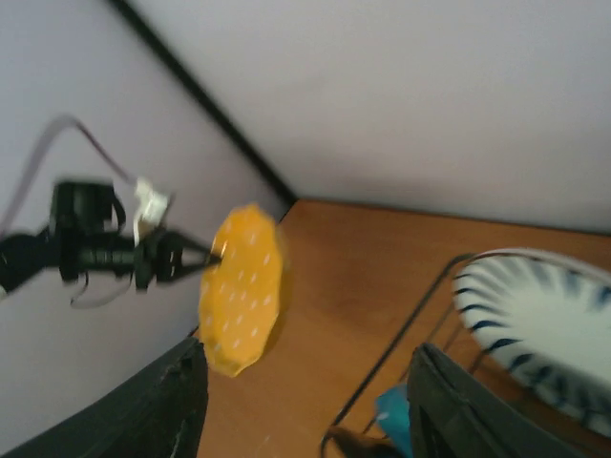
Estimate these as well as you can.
<question>Tell me if the spot at pixel (262, 152) is beyond 40 cm from the camera. Yes or no?</question>
<answer>Yes</answer>
<question>Looking from the camera, how much further away is the spot at pixel (203, 42) than the spot at pixel (273, 303) in cm? Tell me briefly.</question>
<answer>Roughly 26.1 cm farther from the camera.</answer>
<question>Where along the depth axis is the spot at pixel (445, 366), counting from the camera in cm? Tell me briefly.</question>
<answer>Maybe 7.7 cm.</answer>
<question>Work out how far the spot at pixel (419, 114) is from the camera's viewpoint. (in cm) Tell me briefly.</question>
<answer>That's 47.8 cm.</answer>
<question>From this vantage point, how far off is the spot at pixel (446, 159) in cm? Tell me briefly.</question>
<answer>I'd estimate 51.6 cm.</answer>
<question>Can you tell how far the spot at pixel (466, 203) is from the camera in cm? Tell me briefly.</question>
<answer>Looks like 56.7 cm.</answer>
